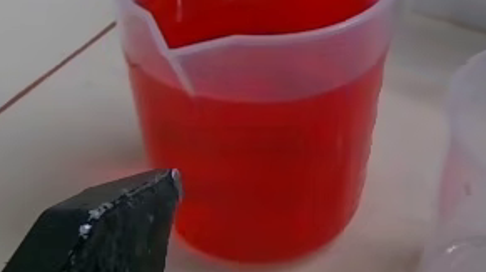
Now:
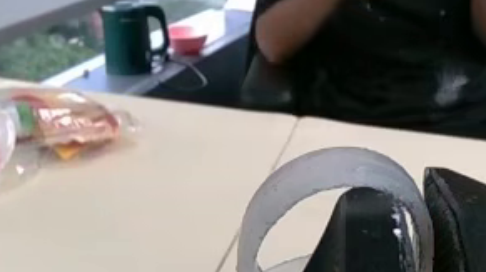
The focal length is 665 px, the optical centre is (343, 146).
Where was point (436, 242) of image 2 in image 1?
on the gripper
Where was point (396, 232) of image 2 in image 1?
on the gripper
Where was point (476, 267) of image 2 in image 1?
on the gripper
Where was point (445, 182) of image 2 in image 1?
on the gripper
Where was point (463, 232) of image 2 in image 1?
on the gripper
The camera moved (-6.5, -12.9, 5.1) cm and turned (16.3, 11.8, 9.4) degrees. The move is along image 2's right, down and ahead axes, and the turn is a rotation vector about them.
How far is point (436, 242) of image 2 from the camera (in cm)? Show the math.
In image 1: it moves with the camera, so can't triangulate
Estimated depth ≈ 8.5 cm
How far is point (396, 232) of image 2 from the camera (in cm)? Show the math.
In image 1: it moves with the camera, so can't triangulate
Estimated depth ≈ 7.6 cm
